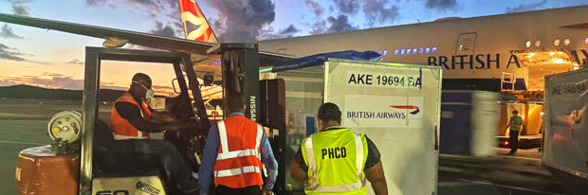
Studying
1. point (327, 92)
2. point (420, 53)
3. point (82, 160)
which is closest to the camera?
point (82, 160)

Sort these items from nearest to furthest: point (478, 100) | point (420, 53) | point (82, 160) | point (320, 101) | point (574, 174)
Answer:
1. point (82, 160)
2. point (320, 101)
3. point (574, 174)
4. point (478, 100)
5. point (420, 53)

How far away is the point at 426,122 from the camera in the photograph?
544cm

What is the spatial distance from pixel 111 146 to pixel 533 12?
15.5 metres

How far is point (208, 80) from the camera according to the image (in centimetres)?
435

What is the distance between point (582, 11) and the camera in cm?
1372

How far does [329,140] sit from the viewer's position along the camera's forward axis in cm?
309

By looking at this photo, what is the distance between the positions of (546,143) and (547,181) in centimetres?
186

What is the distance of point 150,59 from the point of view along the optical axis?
3944 mm

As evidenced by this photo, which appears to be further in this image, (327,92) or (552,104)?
(552,104)

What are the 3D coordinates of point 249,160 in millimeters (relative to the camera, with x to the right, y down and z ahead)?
(-350, 501, 3435)

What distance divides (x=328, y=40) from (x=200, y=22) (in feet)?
21.2

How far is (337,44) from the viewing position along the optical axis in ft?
71.3

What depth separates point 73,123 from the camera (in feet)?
10.3

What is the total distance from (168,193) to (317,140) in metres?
1.32

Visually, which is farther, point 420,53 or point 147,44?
point 420,53

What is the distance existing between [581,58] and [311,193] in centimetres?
1359

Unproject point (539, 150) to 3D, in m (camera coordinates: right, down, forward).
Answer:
(7.75, 1.69, 13.72)

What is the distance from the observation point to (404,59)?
720 inches

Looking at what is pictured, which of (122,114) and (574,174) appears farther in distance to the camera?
(574,174)

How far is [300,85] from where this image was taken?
20.4ft

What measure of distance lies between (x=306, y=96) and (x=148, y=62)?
254cm

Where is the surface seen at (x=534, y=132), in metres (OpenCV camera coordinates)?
(8.32, 1.23, 15.03)
